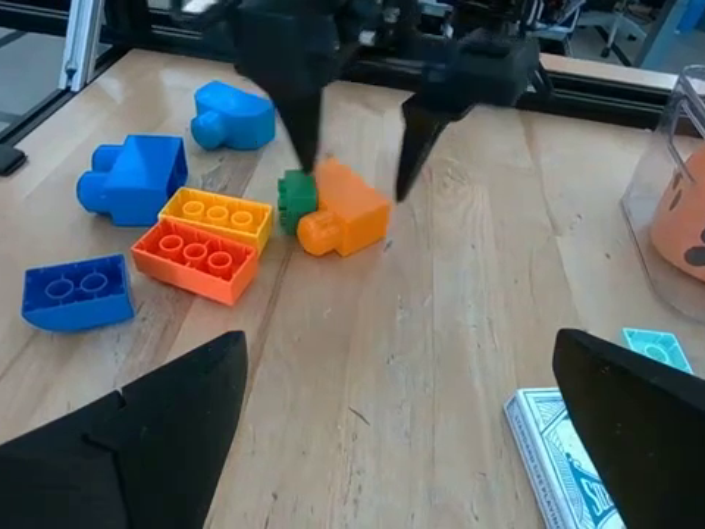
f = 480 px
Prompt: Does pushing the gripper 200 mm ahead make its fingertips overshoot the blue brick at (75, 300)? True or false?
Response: true

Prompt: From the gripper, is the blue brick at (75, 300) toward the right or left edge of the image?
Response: left

